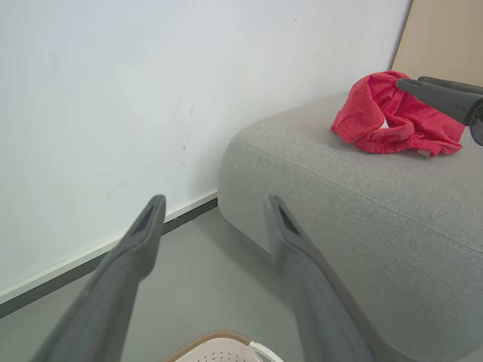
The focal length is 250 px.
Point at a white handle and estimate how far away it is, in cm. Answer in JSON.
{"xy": [259, 348], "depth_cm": 35.8}
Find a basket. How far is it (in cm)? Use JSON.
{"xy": [222, 348], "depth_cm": 38.8}
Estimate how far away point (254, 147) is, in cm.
51.5
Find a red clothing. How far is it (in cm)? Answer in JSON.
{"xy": [422, 129], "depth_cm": 40.8}
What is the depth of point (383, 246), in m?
0.36
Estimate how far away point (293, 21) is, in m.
0.69
